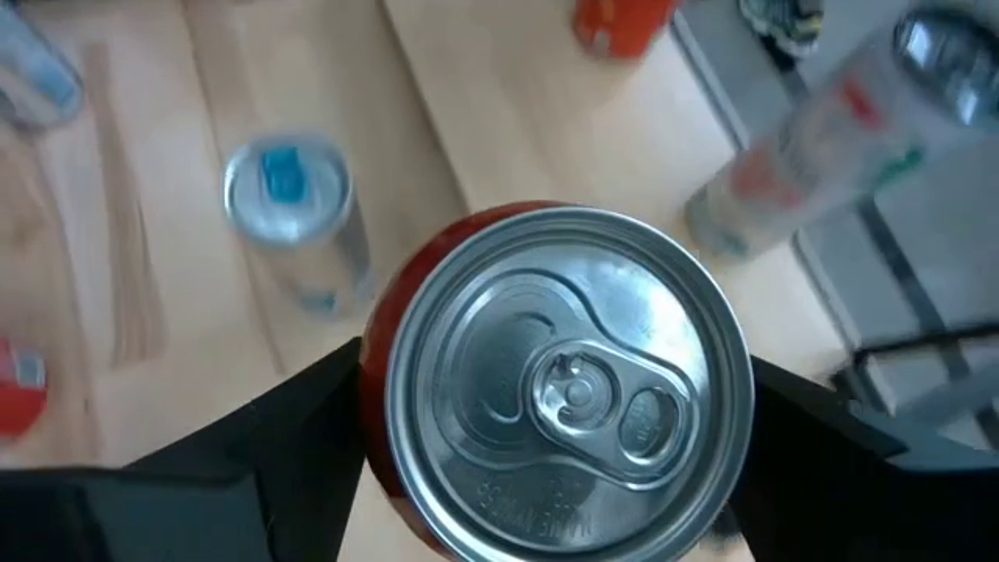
Input: If the photo were rotated 90 degrees clockwise, would the silver-blue can at (292,211) appear below or above the red can at (618,25)?
[A] above
[B] below
Output: [A] above
Input: If the image were spun half a turn in its own plane, would the silver-blue can at (292,211) lie to the right or left of the red can at (618,25)?
[A] right
[B] left
Output: [A] right
Input: Using a depth slice that isolates whichever of the silver-blue can at (292,211) and the red can at (618,25) is nearer, would the slice exclude the red can at (618,25)?
[A] no
[B] yes
Output: [B] yes
Input: With y growing downward, would a filter keeping objects whose y is greater than the y of the red can at (618,25) keep the silver-blue can at (292,211)?
[A] yes
[B] no
Output: [A] yes
